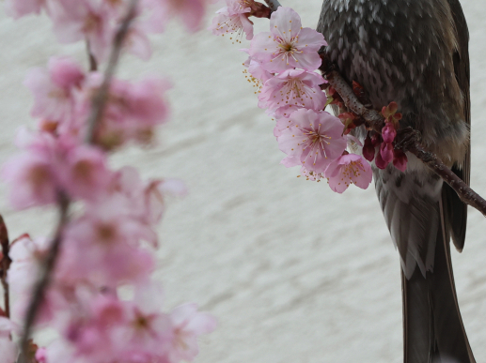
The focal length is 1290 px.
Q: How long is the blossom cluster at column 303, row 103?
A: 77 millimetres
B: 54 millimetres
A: A
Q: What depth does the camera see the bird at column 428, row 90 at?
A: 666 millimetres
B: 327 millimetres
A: A
